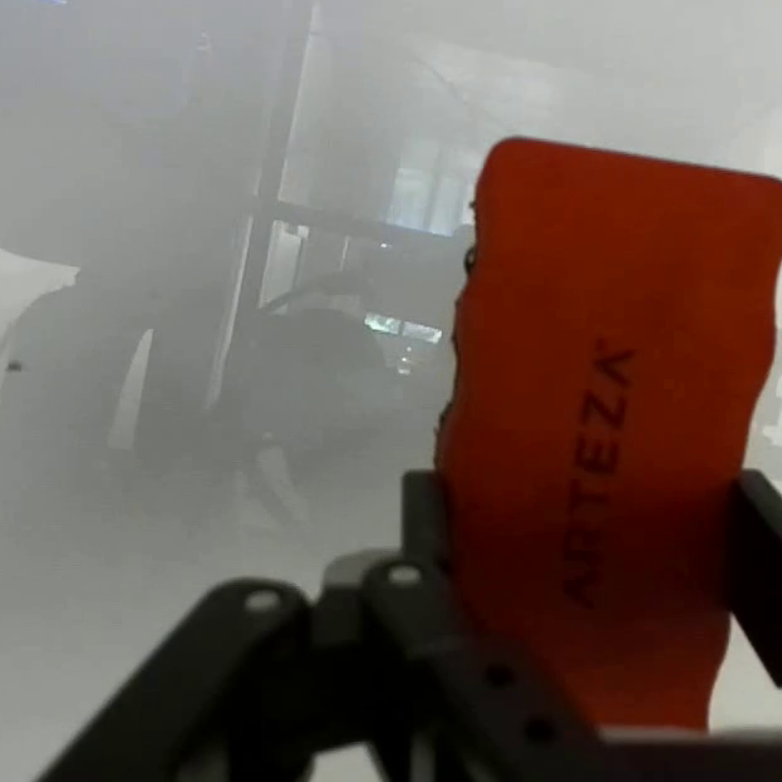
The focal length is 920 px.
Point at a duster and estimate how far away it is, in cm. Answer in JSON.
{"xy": [619, 433], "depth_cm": 15.6}
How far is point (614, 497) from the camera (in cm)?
15.7
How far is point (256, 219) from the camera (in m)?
0.292
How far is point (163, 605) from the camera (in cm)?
30.5
